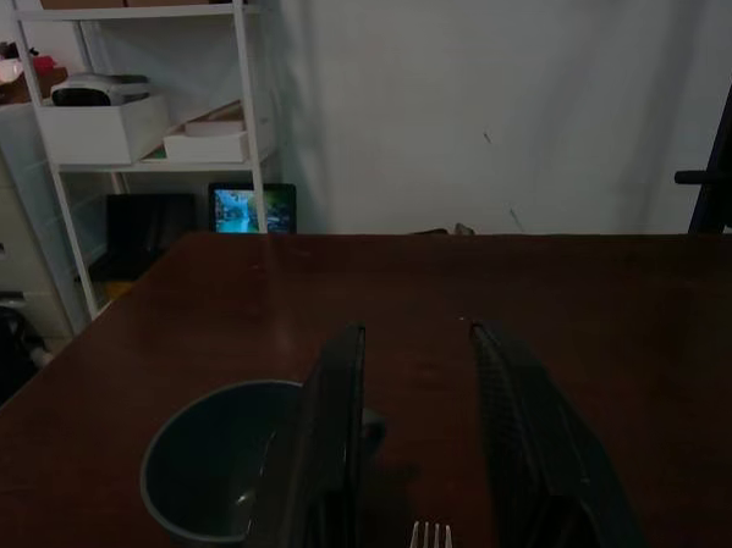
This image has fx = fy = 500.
**Question:** How far back is the spot at (34, 73) relative to the spot at (95, 328), as seen by the camera (meters)? A rough figure will do.
**Answer:** 0.7

**Question:** Determine whether the spot at (225, 156) is positioned at a distance of less than 2m from the camera. Reply YES or NO.
**Answer:** YES

**Question:** Quick check: how far is the spot at (225, 150) from the spot at (34, 73) (meters)? A rough figure will do.
**Answer:** 0.5

**Question:** How far back from the lens is the spot at (67, 223) (meters)? A rough figure will do.
**Answer:** 1.3

